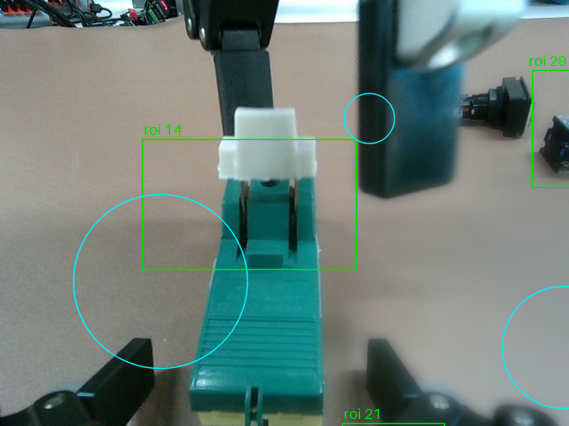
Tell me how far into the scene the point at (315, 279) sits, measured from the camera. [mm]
144 mm
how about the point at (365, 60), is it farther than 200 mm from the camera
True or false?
false
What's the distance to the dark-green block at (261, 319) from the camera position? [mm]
130 mm
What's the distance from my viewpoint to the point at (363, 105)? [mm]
100 mm
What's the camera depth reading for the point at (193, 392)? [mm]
113 mm
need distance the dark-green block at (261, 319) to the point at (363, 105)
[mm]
80 mm
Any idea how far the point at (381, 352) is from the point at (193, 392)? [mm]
69 mm
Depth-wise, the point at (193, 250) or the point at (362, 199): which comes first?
the point at (193, 250)
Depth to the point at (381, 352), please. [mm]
134 mm
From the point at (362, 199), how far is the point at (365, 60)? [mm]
148 mm
